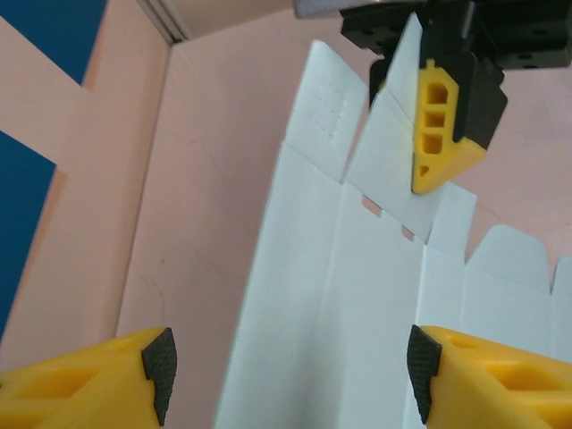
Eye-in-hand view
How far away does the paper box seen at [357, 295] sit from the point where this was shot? 0.160 m
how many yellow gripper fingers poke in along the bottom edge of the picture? there are two, one at the left and one at the right.
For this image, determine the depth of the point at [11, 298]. 0.343 m
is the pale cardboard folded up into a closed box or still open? it's still open, with its flaps sticking out.
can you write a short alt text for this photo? a wrist camera view of a pale cardboard piece with cut flaps, with yellow and black gripper parts around it on a pinkish surface.
